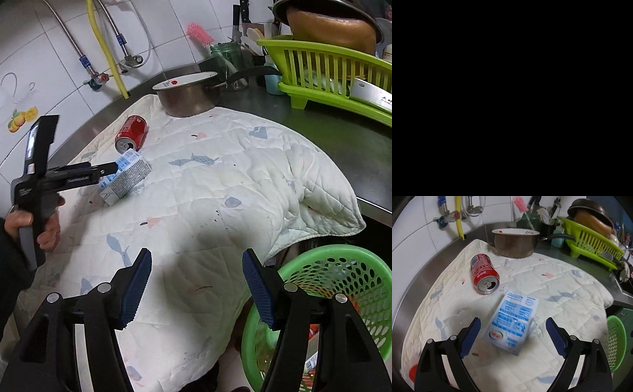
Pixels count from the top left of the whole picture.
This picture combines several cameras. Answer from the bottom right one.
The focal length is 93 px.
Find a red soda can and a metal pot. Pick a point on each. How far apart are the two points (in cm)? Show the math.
Red soda can: pixel (483, 273), depth ≈ 19.0 cm
Metal pot: pixel (515, 243), depth ≈ 27.5 cm
Gap across the image ≈ 14.3 cm
Depth gap = 27.5 - 19.0 = 8.5 cm
Straight-line distance = sqrt(gap across the image^2 + depth gap^2) = sqrt(14.3^2 + 8.5^2) = 16.6 cm
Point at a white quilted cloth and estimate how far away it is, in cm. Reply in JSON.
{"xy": [550, 292], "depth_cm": 22.7}
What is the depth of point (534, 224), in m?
0.39
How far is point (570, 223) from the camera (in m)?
0.24
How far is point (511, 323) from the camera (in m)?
0.14
